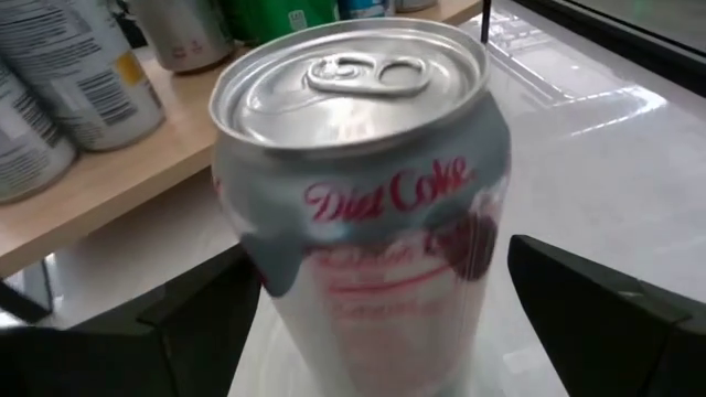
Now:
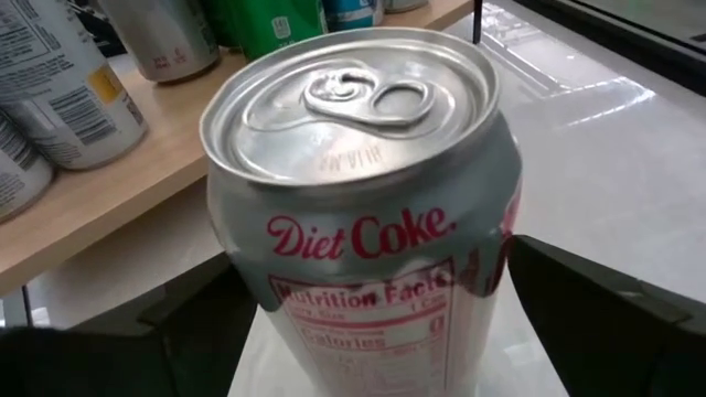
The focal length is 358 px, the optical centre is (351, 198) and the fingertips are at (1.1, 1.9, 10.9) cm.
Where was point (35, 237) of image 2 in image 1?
[57, 212]
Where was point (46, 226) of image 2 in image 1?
[68, 202]
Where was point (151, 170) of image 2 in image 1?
[167, 153]
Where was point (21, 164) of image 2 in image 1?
[48, 142]
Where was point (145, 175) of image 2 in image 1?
[161, 158]
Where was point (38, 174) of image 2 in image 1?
[62, 153]
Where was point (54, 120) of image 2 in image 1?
[81, 101]
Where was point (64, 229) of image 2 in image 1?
[84, 206]
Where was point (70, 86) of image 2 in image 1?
[97, 68]
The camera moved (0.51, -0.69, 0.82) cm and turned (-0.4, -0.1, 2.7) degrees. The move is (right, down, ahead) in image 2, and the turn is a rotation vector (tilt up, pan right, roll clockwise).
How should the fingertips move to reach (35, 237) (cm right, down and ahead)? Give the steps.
Same point in image 1: (57, 212)
Lens distortion: small
Without the rotation = (57, 212) rotated by (0.4, 0.1, -2.7) degrees = (59, 223)
Shift in x = 59 - 35 = 24 px
Pixels from centre = 59 - 351 = -292 px
Depth = (focal length * move right - pixels from centre * move ahead) / shift = (358 * 0.51 - (-292) * 0.82) / 24 = (182.58 - (-239.44)) / 24 = 422.02 / 24 = 17.6 cm
Right of the camera: about -15.8 cm
Down from the camera: about 1.9 cm
Offset = (right, down, depth) - fingertips = (-15.8, 1.9, 17.6) - (1.1, 1.9, 10.9) = (-16.9, 0.0, 6.7) cm
Between the fingers? no
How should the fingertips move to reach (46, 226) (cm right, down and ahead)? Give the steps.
Same point in image 1: (68, 202)
Lens distortion: small
Without the rotation = (68, 202) rotated by (0.4, 0.1, -2.7) degrees = (70, 213)
Shift in x = 70 - 46 = 24 px
Pixels from centre = 70 - 351 = -281 px
Depth = (focal length * move right - pixels from centre * move ahead) / shift = (358 * 0.51 - (-281) * 0.82) / 24 = (182.58 - (-230.42)) / 24 = 413 / 24 = 17.2 cm
Right of the camera: about -14.9 cm
Down from the camera: about 1.4 cm
Offset = (right, down, depth) - fingertips = (-14.9, 1.4, 17.2) - (1.1, 1.9, 10.9) = (-16.0, -0.5, 6.3) cm
Between the fingers? no
